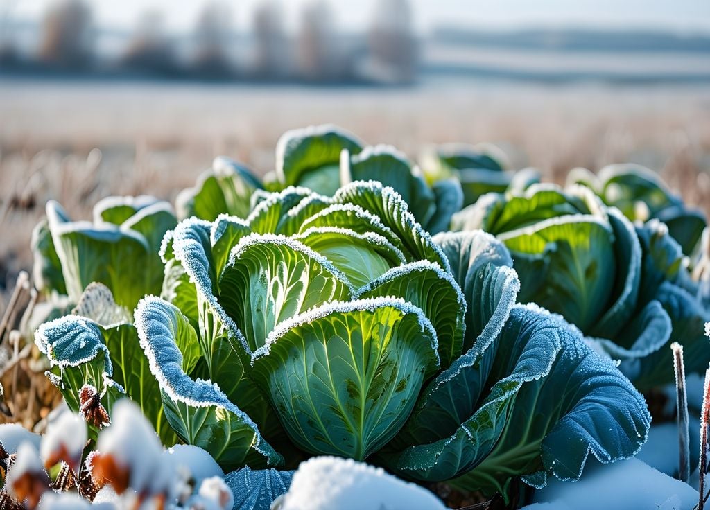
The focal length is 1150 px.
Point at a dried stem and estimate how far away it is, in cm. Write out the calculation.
Location: (681, 411)
Edge pixels: (676, 341), (686, 482)
Size in pixels = √((686 − 676)² + (482 − 341)²) = 141 px
True size ≈ 10.7 cm
Depth = focal length × true size / size in pixels = 1150 × 10.7 / 141 = 87.3 cm
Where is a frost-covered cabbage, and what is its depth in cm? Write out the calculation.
Location: (355, 348)
Edge pixels: (44, 326), (641, 398)
Size in pixels = √((641 − 44)² + (398 − 326)²) = 601 px
True size ≈ 44.3 cm
Depth = focal length × true size / size in pixels = 1150 × 44.3 / 601 = 84.8 cm
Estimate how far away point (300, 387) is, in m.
0.825
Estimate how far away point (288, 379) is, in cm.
82.5
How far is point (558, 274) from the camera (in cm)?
109.8
